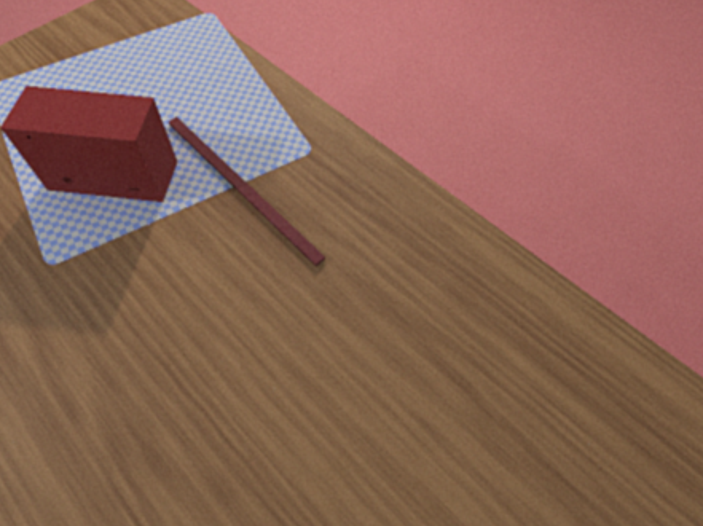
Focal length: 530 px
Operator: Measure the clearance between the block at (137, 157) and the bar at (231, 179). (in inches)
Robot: ~1.1 in
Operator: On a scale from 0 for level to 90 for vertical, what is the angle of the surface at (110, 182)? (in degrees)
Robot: ~90°
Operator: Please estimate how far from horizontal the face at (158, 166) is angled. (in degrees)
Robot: ~90°
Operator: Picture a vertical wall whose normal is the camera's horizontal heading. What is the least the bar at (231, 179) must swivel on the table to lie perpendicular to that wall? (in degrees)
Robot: ~48°
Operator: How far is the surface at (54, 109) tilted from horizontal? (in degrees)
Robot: ~0°
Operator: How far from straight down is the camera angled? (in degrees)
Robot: ~29°
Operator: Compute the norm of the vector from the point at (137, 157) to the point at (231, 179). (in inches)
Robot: ~4.7 in
